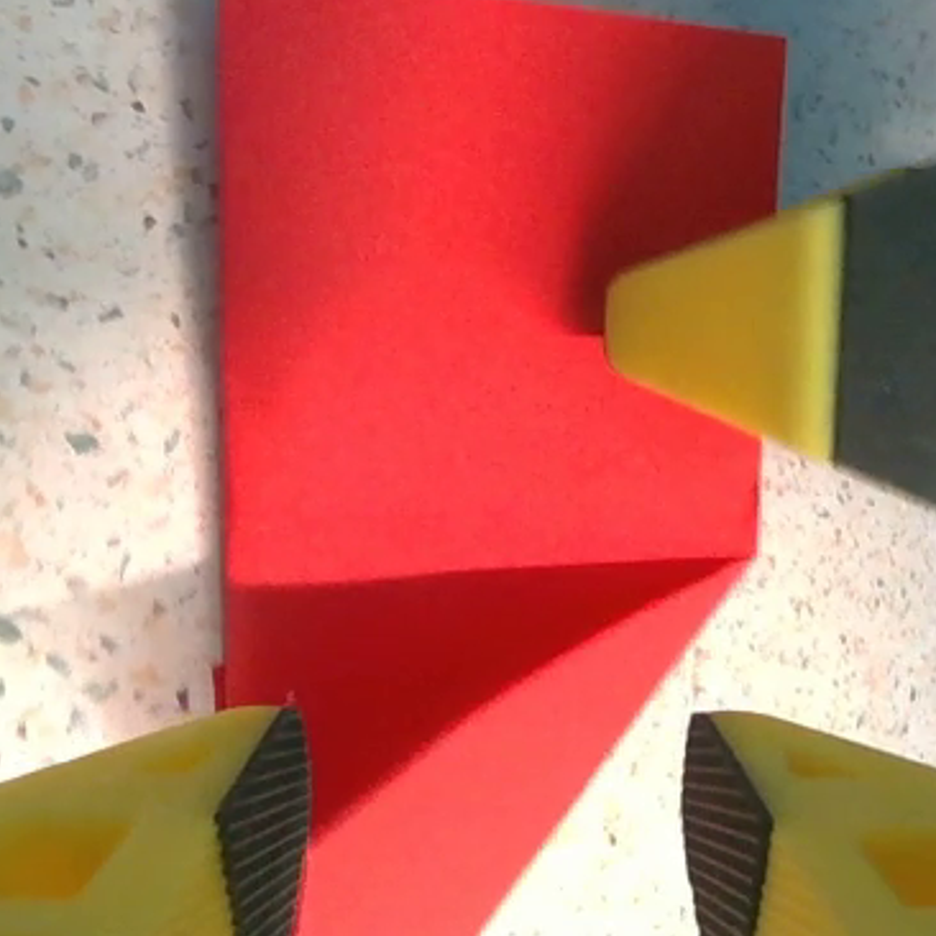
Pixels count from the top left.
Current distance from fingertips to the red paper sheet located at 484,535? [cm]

7.1 centimeters, roughly.

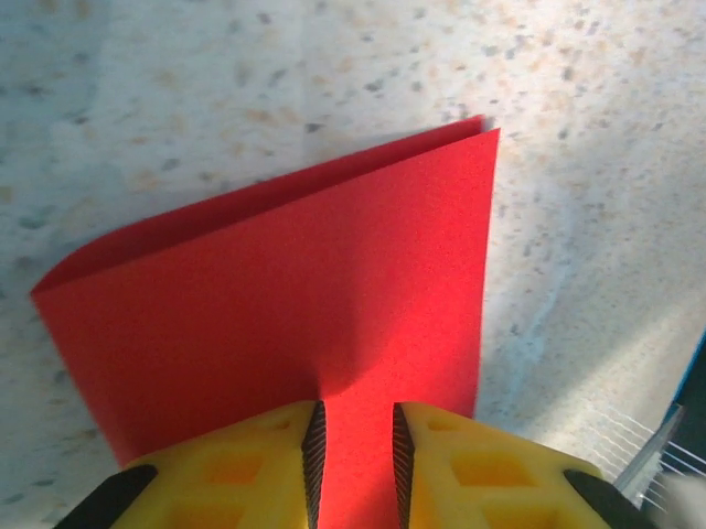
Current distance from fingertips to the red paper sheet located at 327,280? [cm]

3.2 centimeters, roughly.

